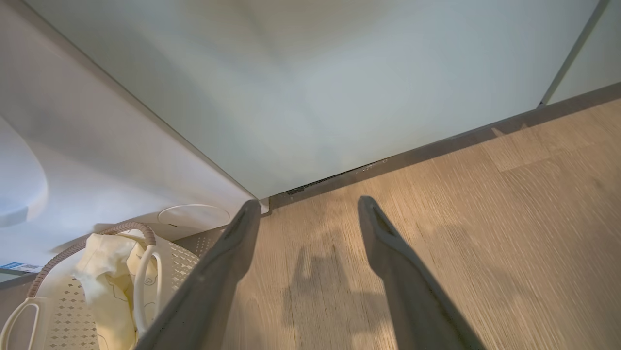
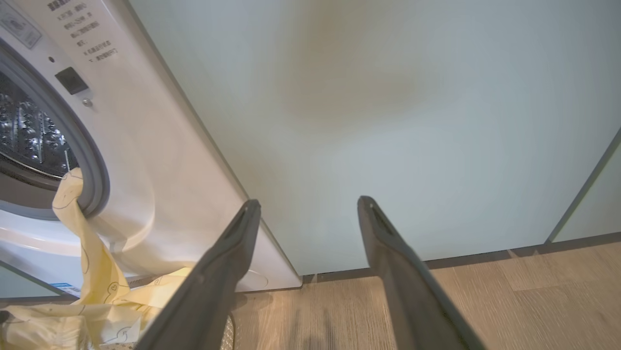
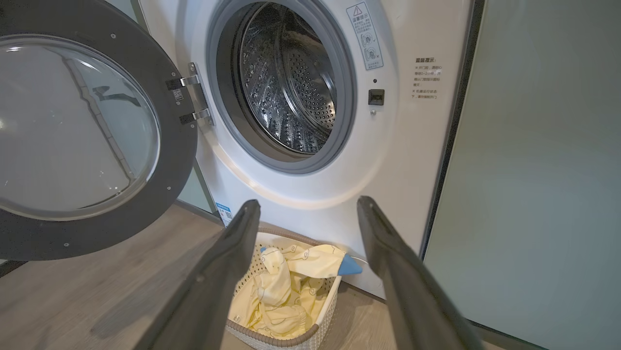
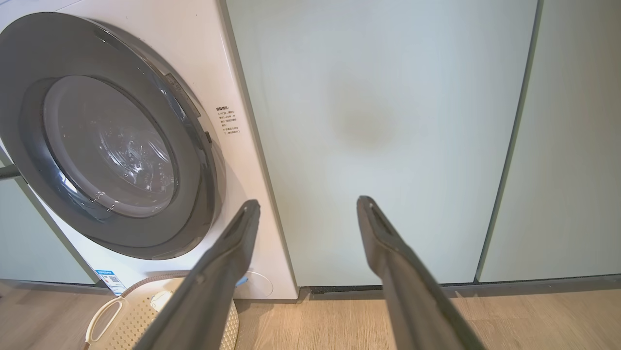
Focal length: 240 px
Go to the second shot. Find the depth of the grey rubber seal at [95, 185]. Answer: Estimated at 0.312 m.
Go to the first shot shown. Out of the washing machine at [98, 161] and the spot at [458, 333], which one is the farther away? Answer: The washing machine at [98, 161], by depth.
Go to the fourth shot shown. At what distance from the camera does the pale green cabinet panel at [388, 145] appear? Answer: Estimated at 0.396 m.
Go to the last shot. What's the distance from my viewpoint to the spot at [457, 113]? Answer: Roughly 0.364 m from the viewpoint.
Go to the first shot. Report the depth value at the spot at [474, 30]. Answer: Roughly 0.195 m from the viewpoint.
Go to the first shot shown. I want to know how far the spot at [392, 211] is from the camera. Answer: Depth: 0.380 m.
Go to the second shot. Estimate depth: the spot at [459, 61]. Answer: Its depth is about 0.188 m.
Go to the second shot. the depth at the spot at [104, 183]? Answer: Somewhere near 0.312 m.
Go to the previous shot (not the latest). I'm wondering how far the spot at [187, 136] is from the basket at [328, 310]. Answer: The distance is about 0.457 m.
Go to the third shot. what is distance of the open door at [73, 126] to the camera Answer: Approximately 0.380 m.
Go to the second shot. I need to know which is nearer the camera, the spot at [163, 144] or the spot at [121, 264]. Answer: The closer one is the spot at [163, 144].
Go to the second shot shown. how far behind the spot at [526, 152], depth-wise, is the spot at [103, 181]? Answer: Around 0.061 m, I think.
